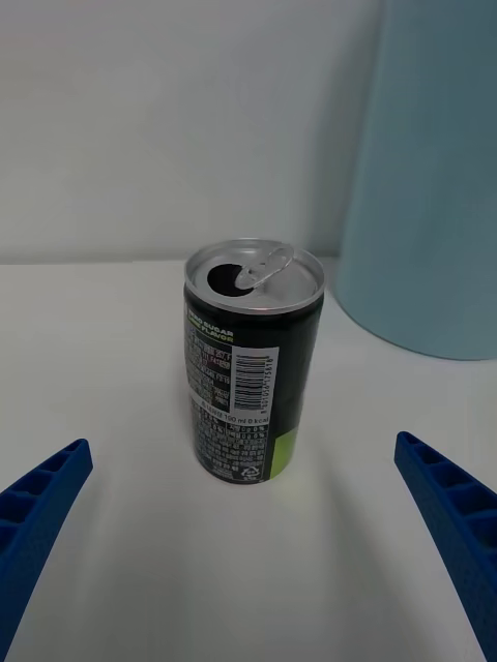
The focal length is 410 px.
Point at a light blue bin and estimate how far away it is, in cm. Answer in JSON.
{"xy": [419, 249], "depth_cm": 24.3}
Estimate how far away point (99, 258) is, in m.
0.364
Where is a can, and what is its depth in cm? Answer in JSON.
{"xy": [251, 327], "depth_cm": 13.6}
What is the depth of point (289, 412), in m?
0.170
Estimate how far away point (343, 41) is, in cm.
28.6
